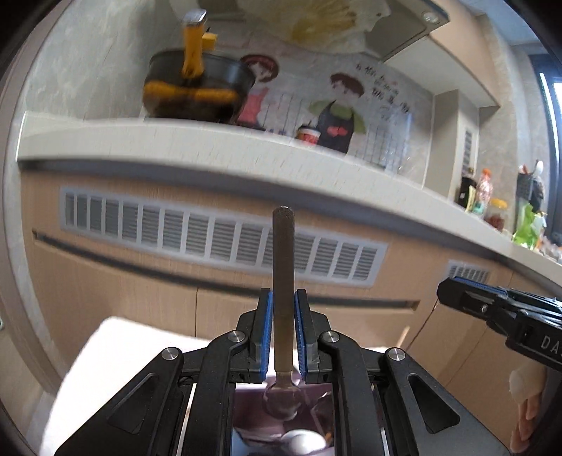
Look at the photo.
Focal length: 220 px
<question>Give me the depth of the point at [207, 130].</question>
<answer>It's about 22.5 centimeters away.</answer>
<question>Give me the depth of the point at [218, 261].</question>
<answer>It's about 29.8 centimeters away.</answer>
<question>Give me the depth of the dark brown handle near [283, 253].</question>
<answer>It's about 11.6 centimeters away.</answer>
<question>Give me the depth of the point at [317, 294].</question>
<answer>It's about 34.1 centimeters away.</answer>
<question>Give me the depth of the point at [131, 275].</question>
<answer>It's about 29.2 centimeters away.</answer>
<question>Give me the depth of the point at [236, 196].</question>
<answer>It's about 27.7 centimeters away.</answer>
